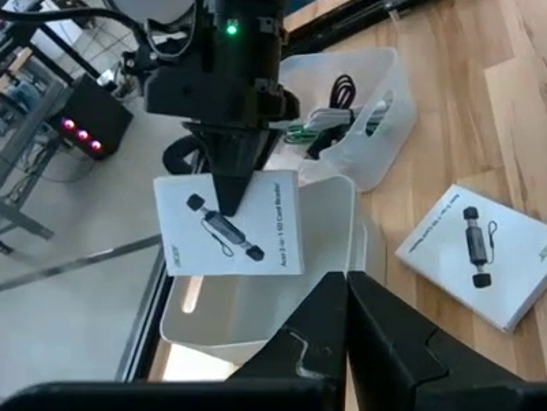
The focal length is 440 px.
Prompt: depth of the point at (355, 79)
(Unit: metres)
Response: 0.502 m

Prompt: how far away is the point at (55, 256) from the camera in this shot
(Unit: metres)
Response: 3.123 m

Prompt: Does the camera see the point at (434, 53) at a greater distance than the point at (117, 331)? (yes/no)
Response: No

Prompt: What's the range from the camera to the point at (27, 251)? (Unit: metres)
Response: 3.463 m

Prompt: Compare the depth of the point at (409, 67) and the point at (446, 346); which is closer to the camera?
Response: The point at (446, 346)

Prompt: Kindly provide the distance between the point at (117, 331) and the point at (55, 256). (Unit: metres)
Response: 1.213 m

